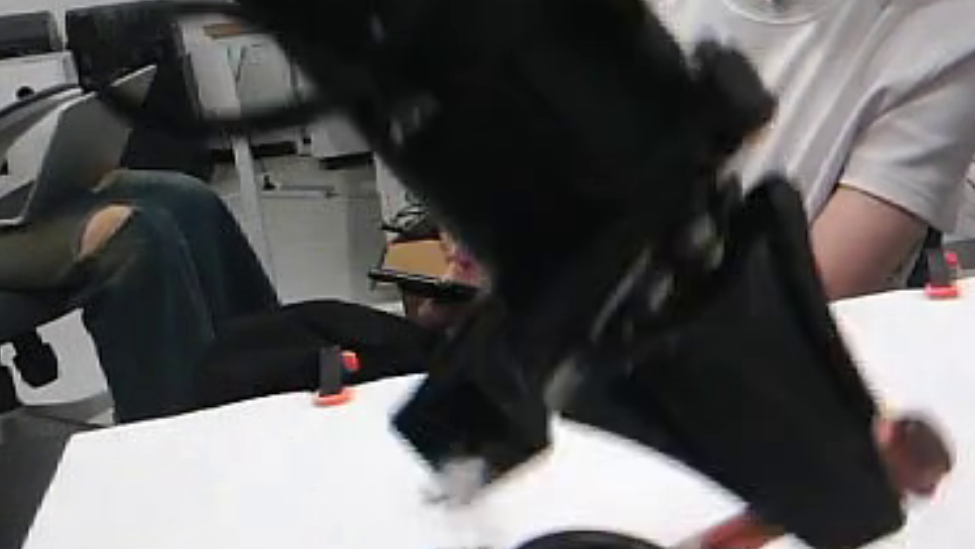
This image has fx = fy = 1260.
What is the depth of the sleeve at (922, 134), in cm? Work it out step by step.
Real size ≈ 13.9 cm
Endpoints: (894, 206), (961, 38)
Size in pixels = √((961 - 894)² + (206 - 38)²) = 181 px
Depth = focal length · real size / size in pixels = 1260 · 13.9 / 181 = 96.8 cm
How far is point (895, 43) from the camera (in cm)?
99.2
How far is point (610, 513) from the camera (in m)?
0.513
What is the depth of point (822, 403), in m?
0.224
